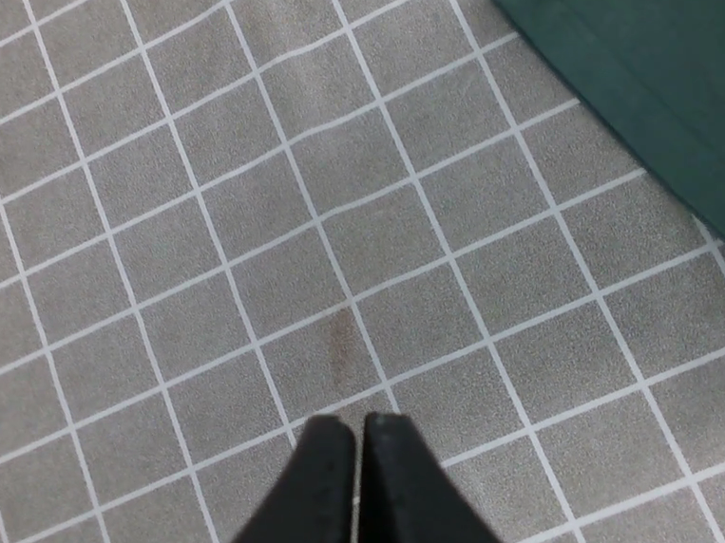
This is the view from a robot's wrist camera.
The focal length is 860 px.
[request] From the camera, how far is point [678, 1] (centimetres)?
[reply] Around 36.2 centimetres
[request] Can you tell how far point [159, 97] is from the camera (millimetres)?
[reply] Around 415 millimetres
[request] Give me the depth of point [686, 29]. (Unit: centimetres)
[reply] Around 36.0 centimetres
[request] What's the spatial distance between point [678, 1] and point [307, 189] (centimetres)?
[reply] Around 17.6 centimetres
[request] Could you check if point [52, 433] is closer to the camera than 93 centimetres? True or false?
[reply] True
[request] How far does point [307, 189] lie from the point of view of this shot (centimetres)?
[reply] Around 39.0 centimetres
